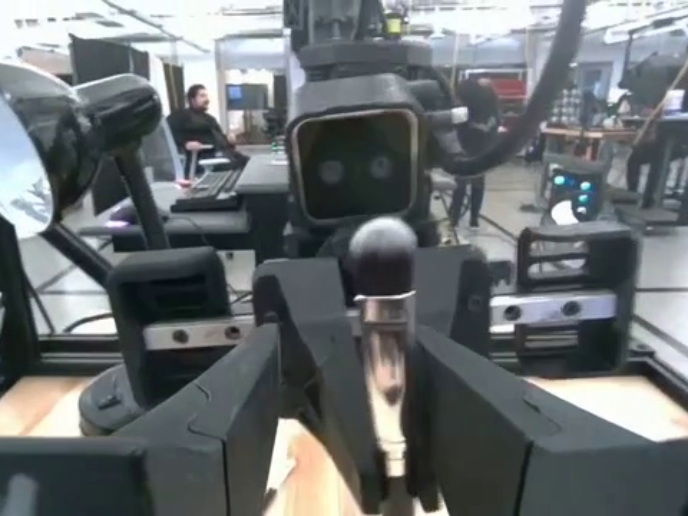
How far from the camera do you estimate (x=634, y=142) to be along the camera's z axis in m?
4.21

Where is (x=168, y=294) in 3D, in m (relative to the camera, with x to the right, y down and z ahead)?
(-0.063, 0.013, 0.162)

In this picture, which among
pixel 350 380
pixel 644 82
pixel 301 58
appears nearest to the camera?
pixel 350 380

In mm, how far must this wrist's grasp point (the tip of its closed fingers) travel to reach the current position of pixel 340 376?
12

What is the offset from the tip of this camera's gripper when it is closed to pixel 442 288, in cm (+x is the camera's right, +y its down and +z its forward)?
(3.0, -0.9, 3.6)

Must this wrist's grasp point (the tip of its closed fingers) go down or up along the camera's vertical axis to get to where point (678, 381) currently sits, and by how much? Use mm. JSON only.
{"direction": "down", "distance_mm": 111}

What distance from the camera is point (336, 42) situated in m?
0.21

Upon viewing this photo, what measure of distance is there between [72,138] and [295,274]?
274mm

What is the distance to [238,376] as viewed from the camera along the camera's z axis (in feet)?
0.25

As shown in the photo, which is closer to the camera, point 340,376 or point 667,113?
point 340,376

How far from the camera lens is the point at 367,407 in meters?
0.11

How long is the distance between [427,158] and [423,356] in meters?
0.10

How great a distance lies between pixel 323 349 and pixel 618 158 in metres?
4.94

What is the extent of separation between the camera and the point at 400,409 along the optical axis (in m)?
0.10

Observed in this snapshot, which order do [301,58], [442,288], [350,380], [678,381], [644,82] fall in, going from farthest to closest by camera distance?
[644,82] > [678,381] > [301,58] > [442,288] > [350,380]

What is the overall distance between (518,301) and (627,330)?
36 mm

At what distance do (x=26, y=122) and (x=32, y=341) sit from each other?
321mm

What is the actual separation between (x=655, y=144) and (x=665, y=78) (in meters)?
0.54

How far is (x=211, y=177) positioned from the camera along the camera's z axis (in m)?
1.25

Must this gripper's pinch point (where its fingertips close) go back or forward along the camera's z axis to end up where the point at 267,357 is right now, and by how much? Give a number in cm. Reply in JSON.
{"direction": "back", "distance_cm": 2.4}

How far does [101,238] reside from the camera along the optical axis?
0.82m

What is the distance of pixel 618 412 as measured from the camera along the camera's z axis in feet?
1.60

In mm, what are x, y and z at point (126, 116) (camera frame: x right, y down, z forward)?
(-185, -120, 379)

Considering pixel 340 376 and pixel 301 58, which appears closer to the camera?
pixel 340 376

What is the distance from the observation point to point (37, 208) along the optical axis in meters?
0.35

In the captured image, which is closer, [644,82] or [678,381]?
[678,381]

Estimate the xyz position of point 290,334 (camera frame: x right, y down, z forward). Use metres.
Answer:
(-0.016, 0.023, 0.136)
